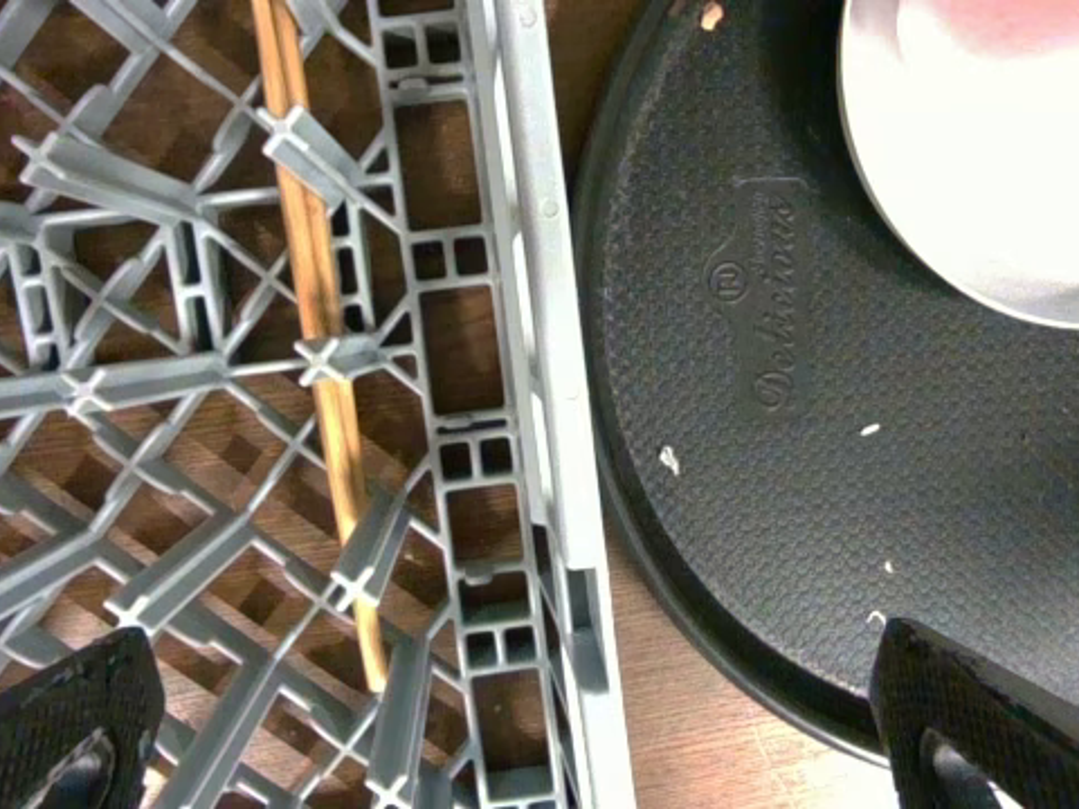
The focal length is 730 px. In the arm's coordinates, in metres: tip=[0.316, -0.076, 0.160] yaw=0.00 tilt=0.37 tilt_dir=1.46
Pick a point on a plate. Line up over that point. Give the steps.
Plate: pixel (1059, 248)
Spot straight below the gripper: (498, 463)
Offset right in the image ≈ 0.204 m
Offset up in the image ≈ 0.078 m
Image right, in the arm's axes = (cos(yaw), sin(yaw)) = (cos(0.00), sin(0.00)) = (1.000, 0.000)
Image up, in the arm's axes = (-sin(yaw), cos(yaw)) = (0.000, 1.000)
Move = offset right × image right + offset up × image up = 0.204 × (1.000, 0.000) + 0.078 × (0.000, 1.000) = (0.204, 0.078) m
Target = tip + move = (0.316, -0.076) + (0.204, 0.078) = (0.520, 0.002) m
Distance to move = √(0.204² + 0.078²) = 0.218 m
Already lined up (within 0.02 m)? 0.218 ≥ 0.02, so no
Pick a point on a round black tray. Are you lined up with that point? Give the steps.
Round black tray: pixel (880, 517)
Spot straight below the gripper: (498, 463)
Offset right in the image ≈ 0.144 m
Offset up in the image ≈ -0.022 m
Image right, in the arm's axes = (cos(yaw), sin(yaw)) = (cos(0.00), sin(0.00)) = (1.000, 0.000)
Image up, in the arm's axes = (-sin(yaw), cos(yaw)) = (0.000, 1.000)
Move = offset right × image right + offset up × image up = 0.144 × (1.000, 0.000) + (-0.022) × (0.000, 1.000) = (0.144, -0.022) m
Target = tip + move = (0.316, -0.076) + (0.144, -0.022) = (0.460, -0.098) m
Distance to move = √(0.144² + (-0.022)²) = 0.146 m
Lined up (within 0.02 m)? 0.146 ≥ 0.02, so no
